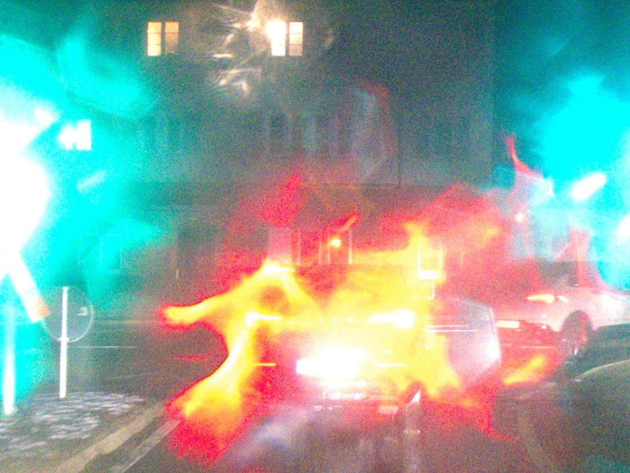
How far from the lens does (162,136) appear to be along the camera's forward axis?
30840 millimetres

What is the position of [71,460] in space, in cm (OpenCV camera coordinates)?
(-183, 161, 688)

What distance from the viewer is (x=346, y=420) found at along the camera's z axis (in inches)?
320

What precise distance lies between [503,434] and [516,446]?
1.35 feet

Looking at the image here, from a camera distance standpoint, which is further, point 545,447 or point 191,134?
point 191,134

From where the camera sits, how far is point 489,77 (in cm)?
3062

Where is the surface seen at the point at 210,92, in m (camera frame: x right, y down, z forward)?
(-3.49, -4.57, 30.94)

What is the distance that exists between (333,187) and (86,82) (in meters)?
8.94

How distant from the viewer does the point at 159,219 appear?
3088 cm

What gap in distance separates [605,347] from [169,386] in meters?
6.59

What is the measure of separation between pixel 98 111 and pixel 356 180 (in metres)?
8.90

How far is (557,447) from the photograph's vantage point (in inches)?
326

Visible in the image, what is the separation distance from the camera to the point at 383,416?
8.18 meters

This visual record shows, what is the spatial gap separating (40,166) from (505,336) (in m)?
19.8

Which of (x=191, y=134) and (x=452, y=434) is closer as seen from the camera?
(x=452, y=434)

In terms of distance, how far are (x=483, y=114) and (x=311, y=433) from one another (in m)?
23.6

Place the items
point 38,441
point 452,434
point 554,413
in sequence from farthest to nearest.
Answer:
point 554,413, point 452,434, point 38,441

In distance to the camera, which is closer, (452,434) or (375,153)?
(452,434)

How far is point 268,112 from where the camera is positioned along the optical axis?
1207 inches

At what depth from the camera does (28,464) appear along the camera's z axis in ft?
21.6

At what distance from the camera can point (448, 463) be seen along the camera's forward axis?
25.3 ft

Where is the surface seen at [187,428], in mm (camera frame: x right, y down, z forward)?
(-1253, 1801, 9030)

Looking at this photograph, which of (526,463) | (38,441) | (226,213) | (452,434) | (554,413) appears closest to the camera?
(526,463)
